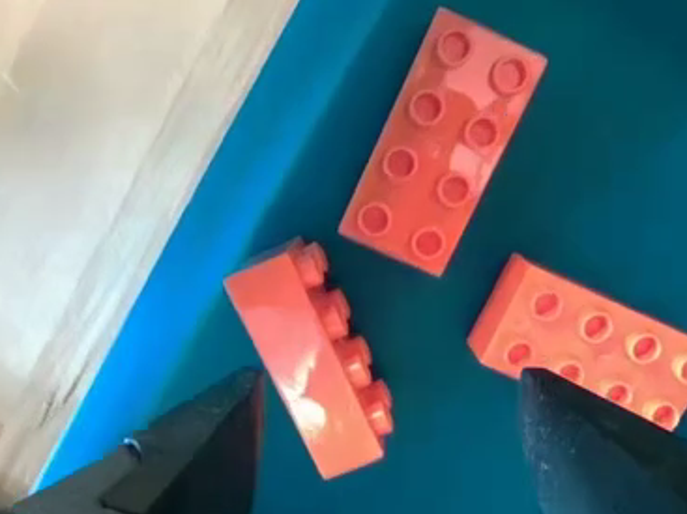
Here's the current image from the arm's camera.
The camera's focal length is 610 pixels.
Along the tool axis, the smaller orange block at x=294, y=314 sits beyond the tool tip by six centimetres.
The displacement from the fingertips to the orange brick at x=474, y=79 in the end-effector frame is two centimetres to the right, five centimetres up and seven centimetres forward.
